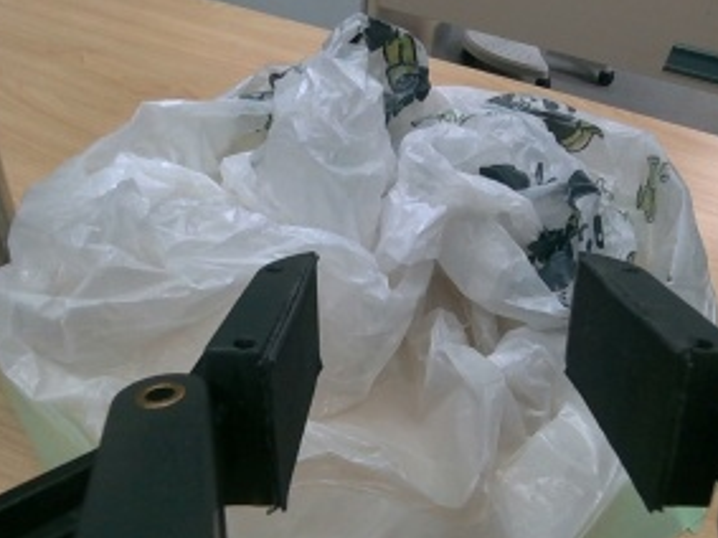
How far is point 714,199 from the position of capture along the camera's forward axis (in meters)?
0.34

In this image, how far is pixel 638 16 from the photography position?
1215mm

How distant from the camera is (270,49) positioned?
1.499ft

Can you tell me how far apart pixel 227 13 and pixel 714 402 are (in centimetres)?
54.0

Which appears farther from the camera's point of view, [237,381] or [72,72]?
[72,72]

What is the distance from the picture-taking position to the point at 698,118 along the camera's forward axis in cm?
181.8

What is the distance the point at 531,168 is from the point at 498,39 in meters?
1.93

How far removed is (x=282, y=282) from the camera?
90mm

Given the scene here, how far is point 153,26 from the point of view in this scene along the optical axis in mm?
471

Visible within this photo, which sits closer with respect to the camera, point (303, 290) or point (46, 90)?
point (303, 290)

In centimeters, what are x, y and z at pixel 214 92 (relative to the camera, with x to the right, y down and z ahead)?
(-10.0, -12.3, 38.7)

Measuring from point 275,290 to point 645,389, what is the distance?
0.06 m

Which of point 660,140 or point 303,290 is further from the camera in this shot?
point 660,140

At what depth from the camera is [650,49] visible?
124.4cm

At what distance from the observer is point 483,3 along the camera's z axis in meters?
1.36

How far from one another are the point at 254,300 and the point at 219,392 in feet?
0.05

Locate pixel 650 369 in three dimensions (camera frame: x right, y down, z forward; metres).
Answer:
(0.041, 0.014, 0.074)
